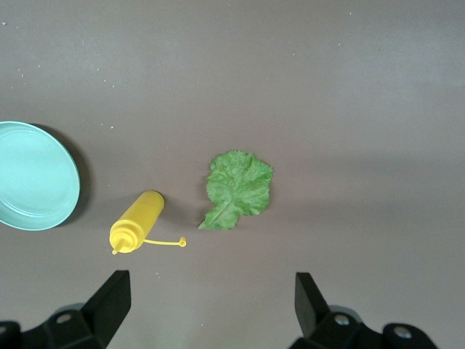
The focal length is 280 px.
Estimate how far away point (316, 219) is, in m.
0.526
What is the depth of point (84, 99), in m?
0.475
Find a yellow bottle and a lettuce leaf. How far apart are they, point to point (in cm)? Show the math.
Yellow bottle: at (136, 222), depth ≈ 39.5 cm
Lettuce leaf: at (238, 187), depth ≈ 49.8 cm
Offset across the image ≈ 15.1 cm
Depth offset = 49.8 − 39.5 = 10.3 cm
Total distance = √(offset across the image² + depth offset²) = √(15.1² + 10.3²) = 18.3 cm
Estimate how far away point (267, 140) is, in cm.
48.8
